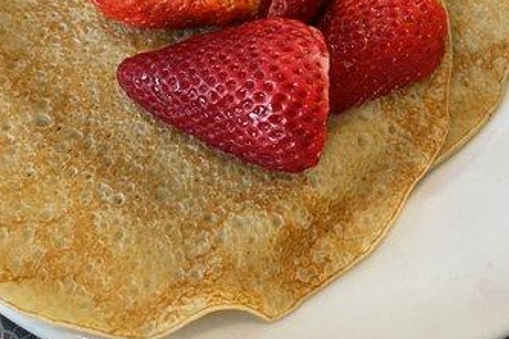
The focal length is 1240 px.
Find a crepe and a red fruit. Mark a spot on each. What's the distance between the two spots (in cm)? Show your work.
Crepe: pixel (81, 145), depth ~ 36.9 cm
Red fruit: pixel (242, 90), depth ~ 34.9 cm
Difference in the image plane ~ 5.0 cm
Depth difference = 36.9 - 34.9 = 2.0 cm
Total distance = sqrt(difference in the image plane**2 + depth difference**2) = sqrt(5.0**2 + 2.0**2) = 5.4 cm
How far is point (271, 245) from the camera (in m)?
0.355
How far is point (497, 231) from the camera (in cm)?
36.1
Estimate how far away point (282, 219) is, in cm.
36.0
